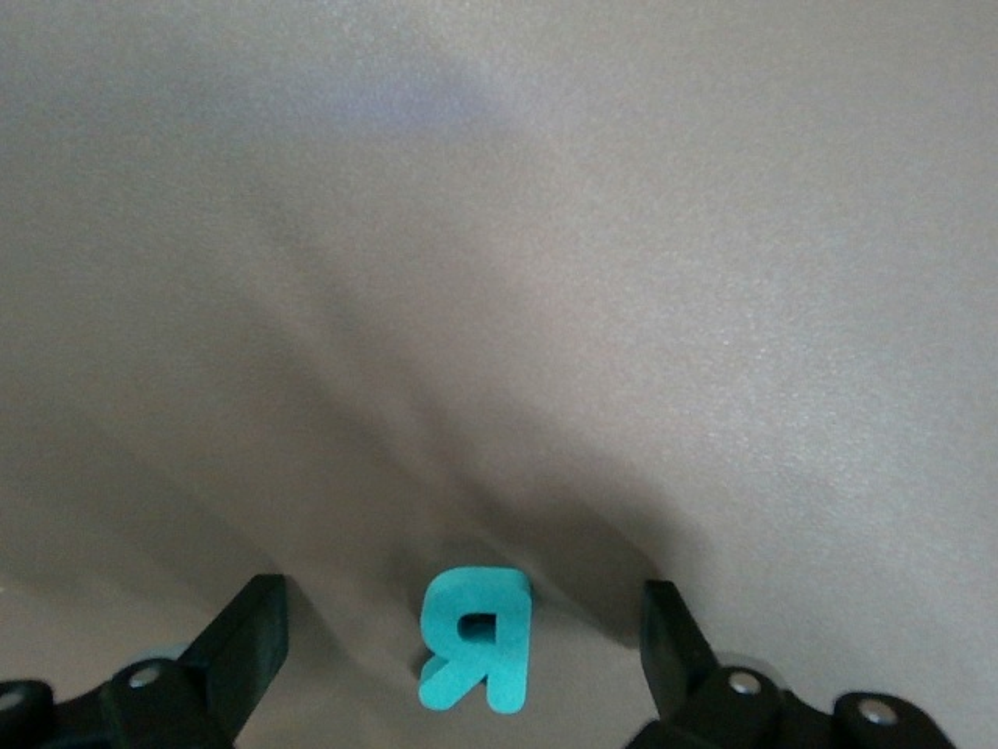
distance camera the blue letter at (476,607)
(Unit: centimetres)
The camera is 13.6 cm from the blue letter at (476,607).
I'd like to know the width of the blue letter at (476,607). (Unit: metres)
Approximately 0.023 m.
